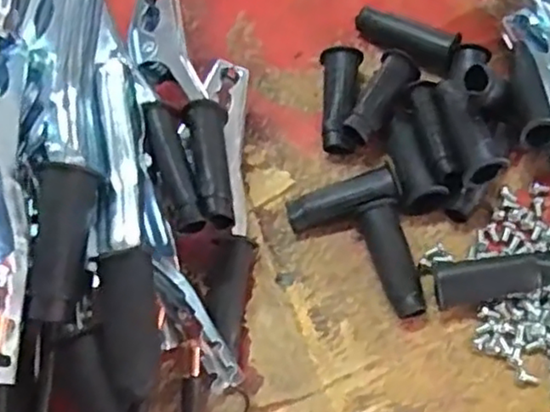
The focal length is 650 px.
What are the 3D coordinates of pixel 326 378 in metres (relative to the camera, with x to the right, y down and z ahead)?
(0.025, 0.086, 0.321)

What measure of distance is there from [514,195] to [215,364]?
0.185 metres

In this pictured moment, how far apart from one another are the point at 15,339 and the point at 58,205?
2.04 inches

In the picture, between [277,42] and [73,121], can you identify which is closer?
[73,121]

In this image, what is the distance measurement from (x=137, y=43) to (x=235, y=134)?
71mm

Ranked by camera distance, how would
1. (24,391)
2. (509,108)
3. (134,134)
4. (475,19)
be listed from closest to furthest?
(24,391), (134,134), (509,108), (475,19)

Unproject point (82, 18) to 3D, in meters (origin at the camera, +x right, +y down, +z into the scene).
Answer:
(-0.080, -0.078, 0.287)

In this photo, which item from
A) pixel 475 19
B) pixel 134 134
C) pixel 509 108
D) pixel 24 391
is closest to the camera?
pixel 24 391

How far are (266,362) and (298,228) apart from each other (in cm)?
7.2

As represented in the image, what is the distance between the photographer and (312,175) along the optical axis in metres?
0.370

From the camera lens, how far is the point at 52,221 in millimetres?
258

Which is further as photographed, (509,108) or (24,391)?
(509,108)

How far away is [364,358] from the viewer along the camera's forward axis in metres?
0.324

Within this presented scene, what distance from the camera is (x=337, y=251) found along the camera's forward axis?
34.8cm

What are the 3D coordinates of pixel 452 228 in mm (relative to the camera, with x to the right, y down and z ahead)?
(97, 12, 350)

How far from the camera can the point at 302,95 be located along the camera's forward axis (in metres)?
0.395

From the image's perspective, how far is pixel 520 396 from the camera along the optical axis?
0.310m

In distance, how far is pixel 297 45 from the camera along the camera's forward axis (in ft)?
1.350

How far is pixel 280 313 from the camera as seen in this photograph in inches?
13.26

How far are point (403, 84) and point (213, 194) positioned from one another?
141 mm

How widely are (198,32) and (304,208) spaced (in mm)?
142

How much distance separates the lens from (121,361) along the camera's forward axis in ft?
0.841
